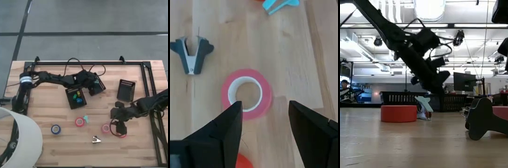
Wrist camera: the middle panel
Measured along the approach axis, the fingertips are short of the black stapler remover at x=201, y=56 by 11.9 centimetres.
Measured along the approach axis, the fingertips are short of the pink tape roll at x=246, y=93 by 9.4 centimetres.
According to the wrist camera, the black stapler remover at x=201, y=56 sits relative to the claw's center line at 1.7 centimetres up.
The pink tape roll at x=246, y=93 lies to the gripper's left.
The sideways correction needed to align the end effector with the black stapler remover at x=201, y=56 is 8.6 centimetres to the left.
